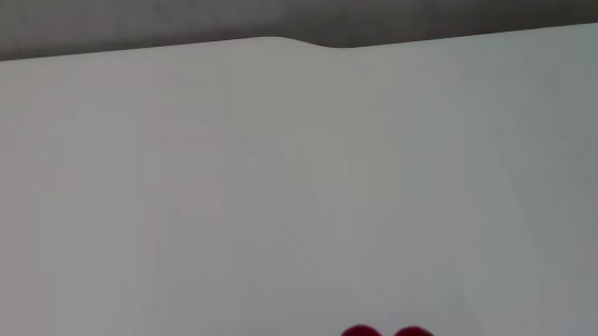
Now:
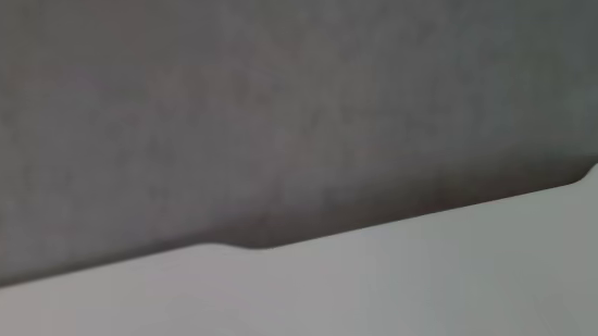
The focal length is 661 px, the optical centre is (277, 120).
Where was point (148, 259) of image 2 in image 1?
[205, 46]
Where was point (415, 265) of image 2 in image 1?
[527, 80]
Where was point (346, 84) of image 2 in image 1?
out of view
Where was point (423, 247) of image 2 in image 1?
[538, 61]
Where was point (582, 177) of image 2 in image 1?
out of view
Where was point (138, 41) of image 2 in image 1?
out of view
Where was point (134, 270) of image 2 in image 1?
[188, 55]
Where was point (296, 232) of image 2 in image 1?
[379, 37]
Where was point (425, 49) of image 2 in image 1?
out of view
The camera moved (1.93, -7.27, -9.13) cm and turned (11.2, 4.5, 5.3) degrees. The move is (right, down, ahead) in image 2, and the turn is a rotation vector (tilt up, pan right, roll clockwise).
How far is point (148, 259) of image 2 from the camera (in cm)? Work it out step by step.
In image 1: (205, 46)
Lens distortion: small
With the camera's turn undone = (205, 46) rotated by (-11.2, -4.5, -5.3) degrees = (151, 185)
Parallax in y = 185 - 259 = -74 px
Pixels from centre = 185 - 120 = 65 px
Depth = (focal length · move down - pixels from centre · move ahead) / parallax = (661 · (-7.27) - 65 · (-9.13)) / (-74) = (-4805.47 - (-593.45)) / (-74) = -4212.02 / (-74) = 56.9 cm
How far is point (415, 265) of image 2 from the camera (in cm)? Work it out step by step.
In image 1: (527, 80)
Lens distortion: small
With the camera's turn undone = (527, 80) rotated by (-11.2, -4.5, -5.3) degrees = (471, 189)
Parallax in y = 189 - 265 = -76 px
Pixels from centre = 189 - 120 = 69 px
Depth = (focal length · move down - pixels from centre · move ahead) / parallax = (661 · (-7.27) - 69 · (-9.13)) / (-76) = (-4805.47 - (-629.97)) / (-76) = -4175.5 / (-76) = 54.9 cm
